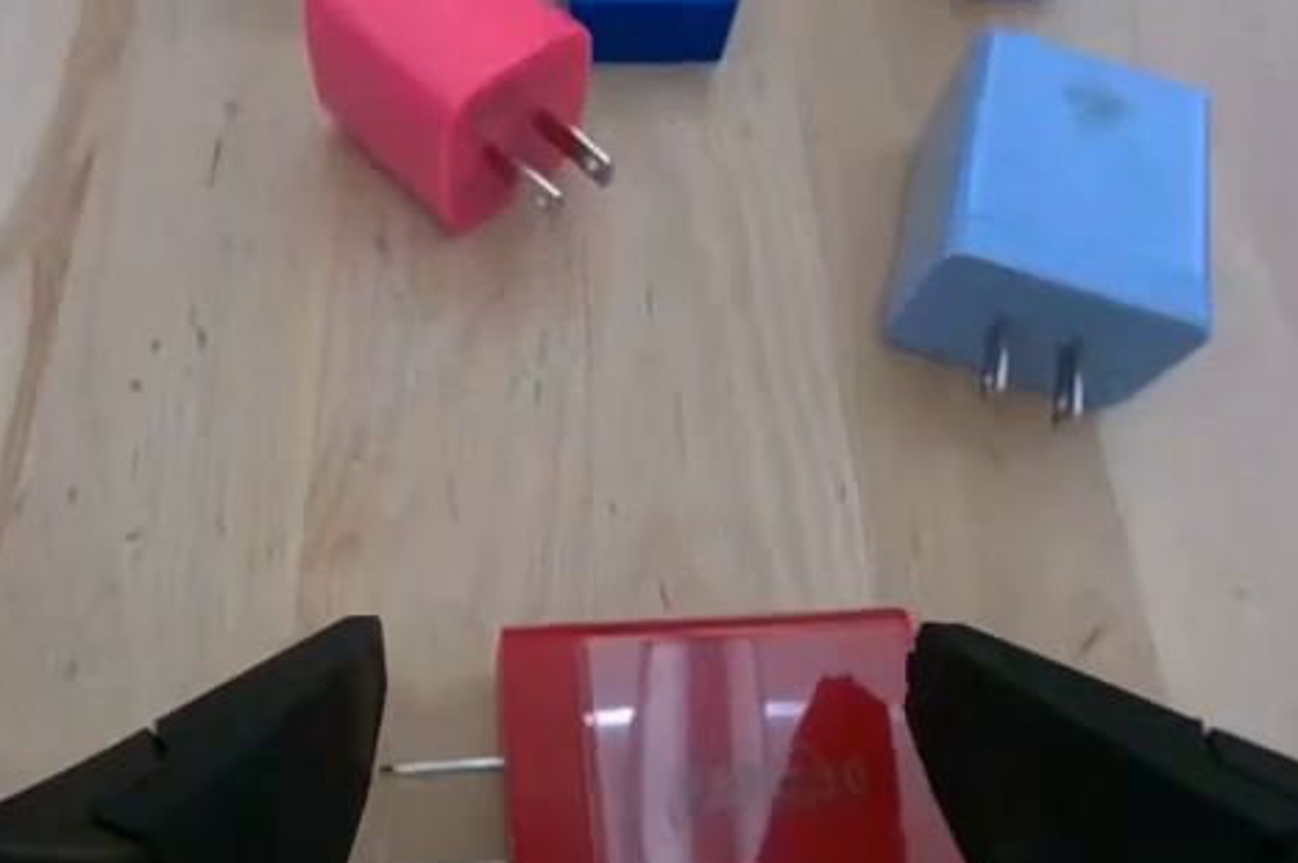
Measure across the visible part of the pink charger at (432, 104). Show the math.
True span ≈ 4.6 cm
Edges: (336, 120), (589, 80)
Span in pixels = √((589 - 336)² + (120 - 80)²) = 256 px
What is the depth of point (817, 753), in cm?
11.3
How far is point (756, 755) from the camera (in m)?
0.113
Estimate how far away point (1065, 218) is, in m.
0.146
